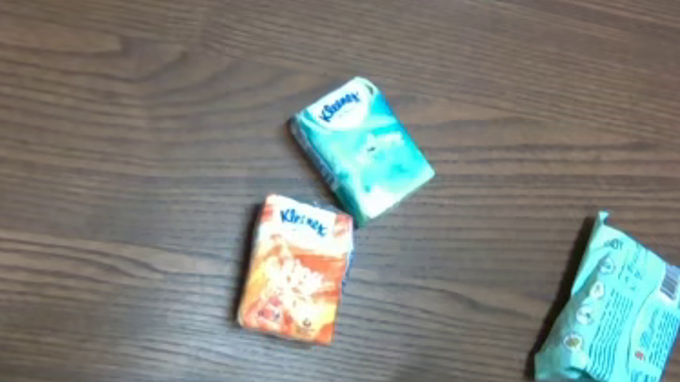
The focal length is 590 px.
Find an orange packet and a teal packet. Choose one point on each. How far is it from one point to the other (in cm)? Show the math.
Orange packet: at (302, 248), depth ≈ 31.9 cm
Teal packet: at (608, 344), depth ≈ 35.1 cm
Offset across the image ≈ 19.2 cm
Depth offset = 35.1 − 31.9 = 3.2 cm
Straight-line distance = √(offset across the image² + depth offset²) = √(19.2² + 3.2²) = 19.5 cm
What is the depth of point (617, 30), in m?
0.428
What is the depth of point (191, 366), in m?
0.328
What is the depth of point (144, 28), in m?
0.347
